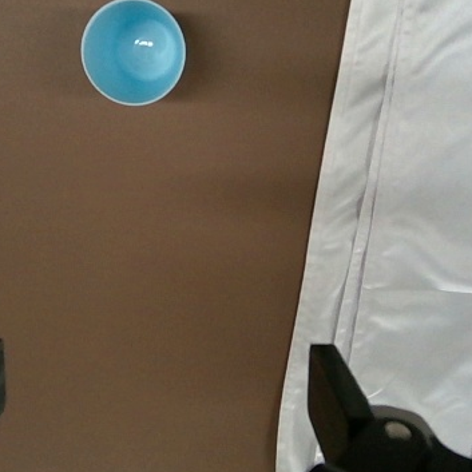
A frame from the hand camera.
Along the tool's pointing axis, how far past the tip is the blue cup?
301 mm

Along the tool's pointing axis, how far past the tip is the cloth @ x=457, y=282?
322 mm

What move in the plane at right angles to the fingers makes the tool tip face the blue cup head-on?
39 mm to the left, then 147 mm up

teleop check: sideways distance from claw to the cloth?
265 mm to the right

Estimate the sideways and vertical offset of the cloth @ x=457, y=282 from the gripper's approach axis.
265 mm to the right, then 72 mm down

